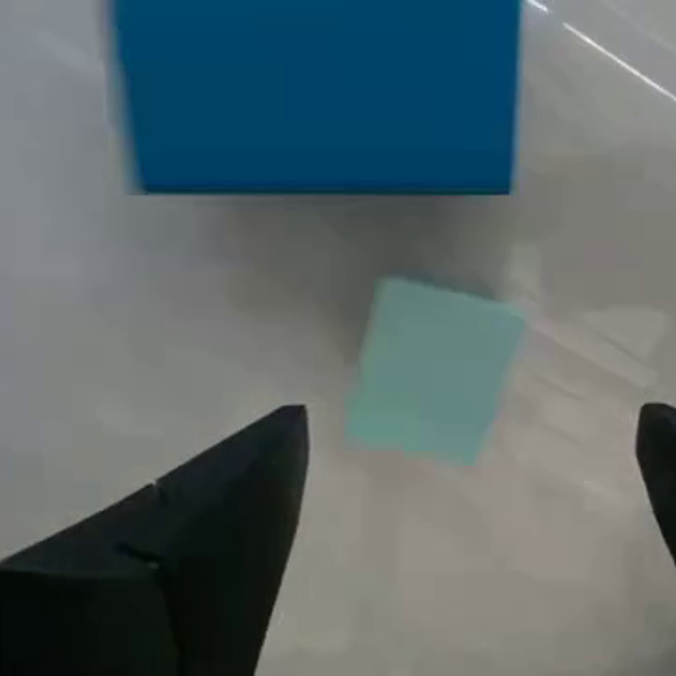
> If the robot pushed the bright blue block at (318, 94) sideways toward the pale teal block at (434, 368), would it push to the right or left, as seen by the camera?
right
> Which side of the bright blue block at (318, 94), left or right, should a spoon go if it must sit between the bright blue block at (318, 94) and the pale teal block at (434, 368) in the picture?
right
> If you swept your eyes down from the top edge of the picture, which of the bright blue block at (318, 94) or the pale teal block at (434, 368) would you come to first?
the bright blue block
